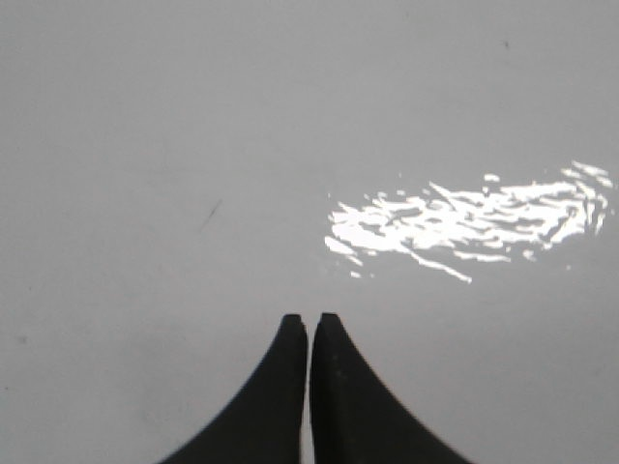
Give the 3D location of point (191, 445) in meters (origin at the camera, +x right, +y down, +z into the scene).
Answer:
(-0.016, 0.031, 0.065)

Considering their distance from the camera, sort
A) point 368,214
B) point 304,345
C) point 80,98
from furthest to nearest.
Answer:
point 80,98 → point 368,214 → point 304,345

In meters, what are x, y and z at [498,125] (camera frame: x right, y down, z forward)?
(0.090, -0.042, 0.230)

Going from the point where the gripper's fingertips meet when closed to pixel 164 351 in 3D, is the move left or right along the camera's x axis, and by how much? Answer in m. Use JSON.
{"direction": "left", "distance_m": 0.058}

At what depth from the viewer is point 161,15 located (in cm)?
26.5

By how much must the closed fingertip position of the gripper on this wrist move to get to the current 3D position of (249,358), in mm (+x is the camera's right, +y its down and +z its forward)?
(-24, 25, 75)

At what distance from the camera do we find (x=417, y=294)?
7.79 inches

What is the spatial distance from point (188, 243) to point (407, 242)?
9.7cm

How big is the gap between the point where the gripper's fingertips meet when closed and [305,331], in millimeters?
17

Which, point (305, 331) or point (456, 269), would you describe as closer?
point (305, 331)

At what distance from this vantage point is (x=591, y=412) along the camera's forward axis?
0.176 metres

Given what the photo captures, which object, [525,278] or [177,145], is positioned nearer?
[525,278]

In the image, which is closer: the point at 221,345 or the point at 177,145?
the point at 221,345

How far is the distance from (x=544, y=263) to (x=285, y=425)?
6.54 inches

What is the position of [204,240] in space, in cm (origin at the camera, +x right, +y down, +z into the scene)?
(-4.7, 1.2, 21.3)

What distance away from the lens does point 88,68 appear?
9.94 inches

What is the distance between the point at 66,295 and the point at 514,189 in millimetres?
201

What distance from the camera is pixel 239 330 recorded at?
7.70 inches

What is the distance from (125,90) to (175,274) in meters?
0.104

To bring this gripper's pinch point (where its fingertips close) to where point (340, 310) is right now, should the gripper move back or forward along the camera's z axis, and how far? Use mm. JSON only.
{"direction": "forward", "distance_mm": 80}

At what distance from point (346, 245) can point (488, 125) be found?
0.092 meters

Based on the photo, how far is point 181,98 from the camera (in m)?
0.243

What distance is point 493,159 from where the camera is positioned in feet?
0.730

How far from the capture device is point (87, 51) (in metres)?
0.257

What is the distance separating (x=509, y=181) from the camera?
0.218 meters

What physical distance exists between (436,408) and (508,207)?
0.301 ft

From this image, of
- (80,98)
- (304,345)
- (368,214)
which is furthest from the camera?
(80,98)
